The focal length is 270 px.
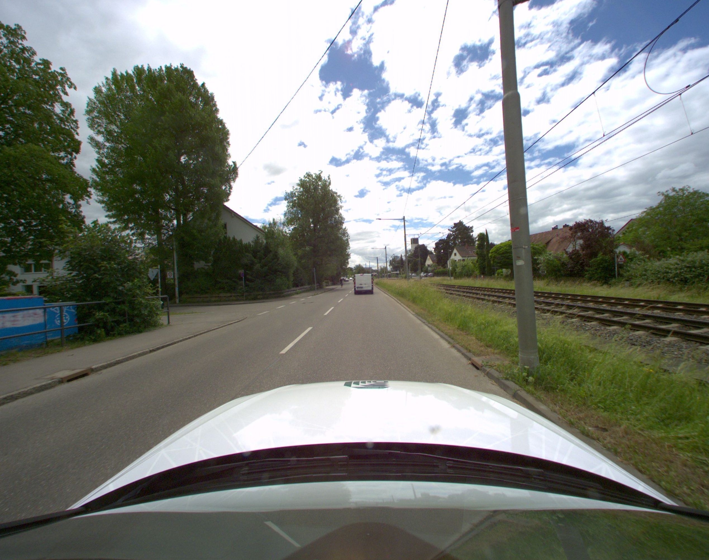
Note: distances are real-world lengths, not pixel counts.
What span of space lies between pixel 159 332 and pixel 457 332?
374 inches

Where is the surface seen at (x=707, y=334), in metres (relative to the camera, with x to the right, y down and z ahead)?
(7.05, 1.07, 5.20)

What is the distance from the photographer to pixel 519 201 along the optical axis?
372 cm

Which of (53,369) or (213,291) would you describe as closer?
(53,369)

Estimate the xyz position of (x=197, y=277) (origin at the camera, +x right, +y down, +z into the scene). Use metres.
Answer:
(-15.45, -0.23, 27.19)

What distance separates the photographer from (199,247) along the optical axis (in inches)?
1015

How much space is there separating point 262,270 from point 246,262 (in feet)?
7.86

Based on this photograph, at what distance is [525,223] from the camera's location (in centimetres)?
373

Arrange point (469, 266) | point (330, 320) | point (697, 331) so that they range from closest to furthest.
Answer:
point (697, 331) → point (330, 320) → point (469, 266)

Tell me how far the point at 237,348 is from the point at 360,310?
6817 millimetres

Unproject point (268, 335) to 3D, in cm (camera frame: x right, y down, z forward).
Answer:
(-245, 157, 780)

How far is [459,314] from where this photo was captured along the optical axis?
7486 mm

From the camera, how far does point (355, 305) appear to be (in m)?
15.1

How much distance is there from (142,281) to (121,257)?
1.01 m

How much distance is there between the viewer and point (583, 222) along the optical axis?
82.0 feet

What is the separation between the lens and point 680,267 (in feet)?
55.7

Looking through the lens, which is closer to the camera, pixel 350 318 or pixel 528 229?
pixel 528 229

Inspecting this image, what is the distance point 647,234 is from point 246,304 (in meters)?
44.6

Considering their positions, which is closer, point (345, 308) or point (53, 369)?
point (53, 369)

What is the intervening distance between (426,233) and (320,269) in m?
19.7

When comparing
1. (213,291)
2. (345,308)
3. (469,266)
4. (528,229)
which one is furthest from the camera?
(469,266)

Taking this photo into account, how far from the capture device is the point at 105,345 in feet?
25.2

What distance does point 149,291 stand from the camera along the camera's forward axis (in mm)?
10336
